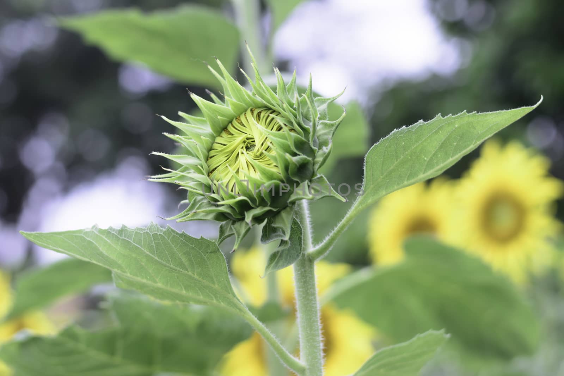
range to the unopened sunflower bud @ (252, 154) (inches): 13.5
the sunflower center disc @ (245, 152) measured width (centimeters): 3.9
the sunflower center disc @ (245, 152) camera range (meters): 0.344
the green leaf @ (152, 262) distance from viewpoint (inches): 13.7
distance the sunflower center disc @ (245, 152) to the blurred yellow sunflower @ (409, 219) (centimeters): 72.8
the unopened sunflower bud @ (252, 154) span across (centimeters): 8.0
